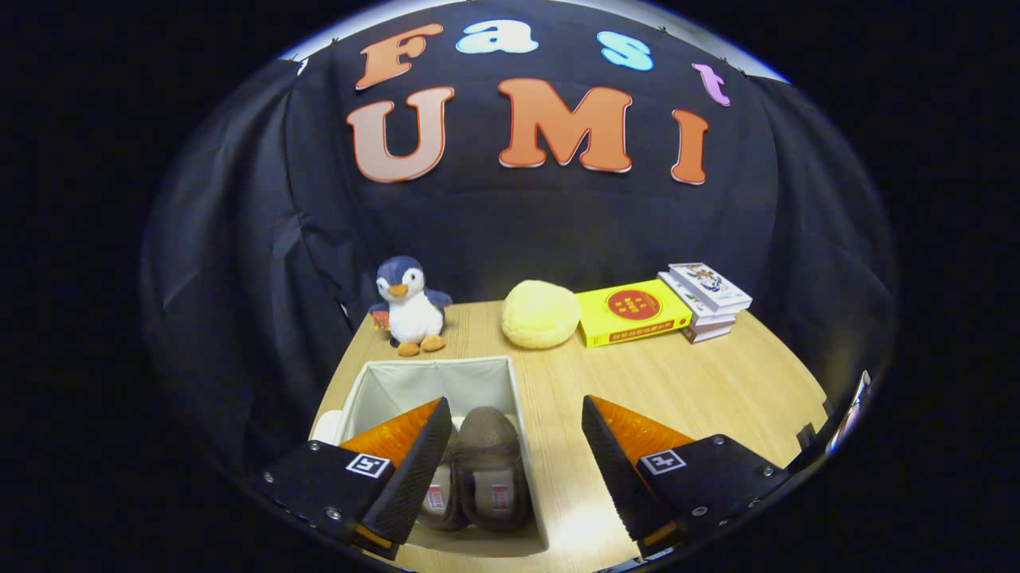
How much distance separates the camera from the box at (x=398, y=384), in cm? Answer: 30.6
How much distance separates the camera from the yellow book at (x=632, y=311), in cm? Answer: 57.0
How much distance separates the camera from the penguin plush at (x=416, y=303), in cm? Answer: 51.1
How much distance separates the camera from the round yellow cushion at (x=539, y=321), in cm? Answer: 49.8
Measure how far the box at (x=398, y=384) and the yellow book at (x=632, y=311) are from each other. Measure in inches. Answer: 20.1
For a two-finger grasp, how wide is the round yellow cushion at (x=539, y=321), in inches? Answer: 6.2
